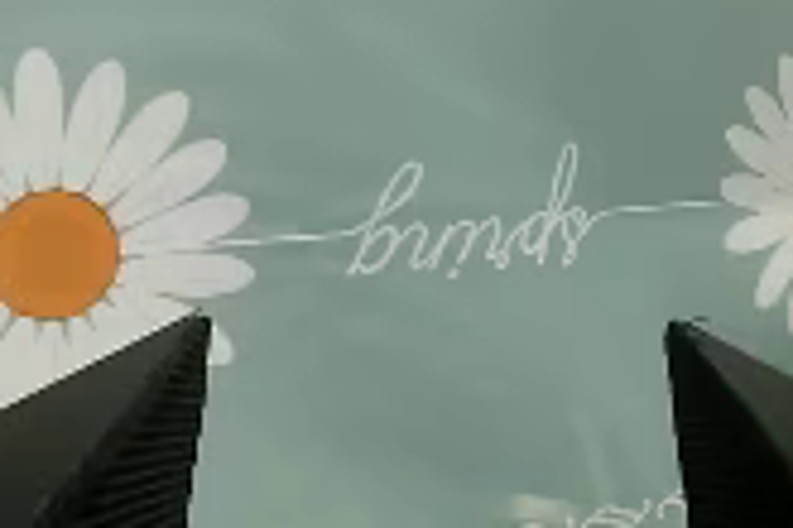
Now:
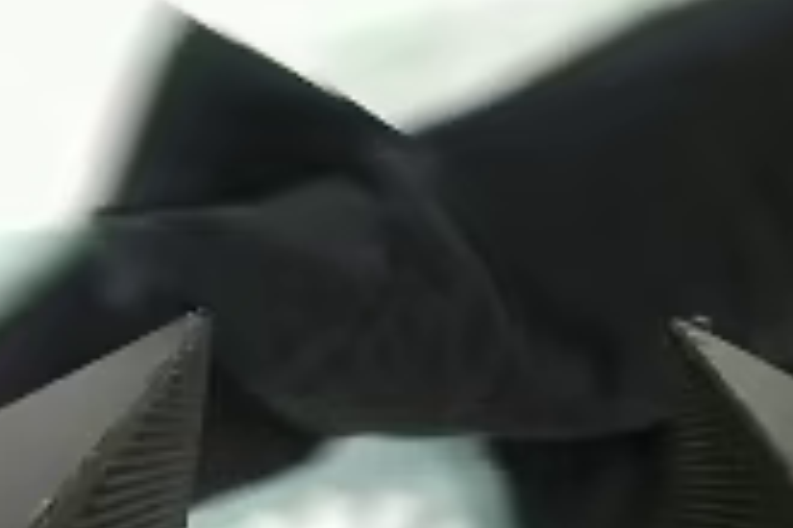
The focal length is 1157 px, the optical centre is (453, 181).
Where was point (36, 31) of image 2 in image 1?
out of view
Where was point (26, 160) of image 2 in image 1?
out of view
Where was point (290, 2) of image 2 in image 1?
out of view
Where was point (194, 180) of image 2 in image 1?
out of view
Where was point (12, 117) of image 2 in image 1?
out of view
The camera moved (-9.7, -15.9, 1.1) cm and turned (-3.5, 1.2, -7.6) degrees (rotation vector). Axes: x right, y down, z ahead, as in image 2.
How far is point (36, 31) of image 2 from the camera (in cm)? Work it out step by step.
In image 1: out of view, so can't triangulate
Depth ≈ 26.5 cm
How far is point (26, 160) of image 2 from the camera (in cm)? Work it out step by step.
In image 1: out of view, so can't triangulate
Depth ≈ 26.6 cm
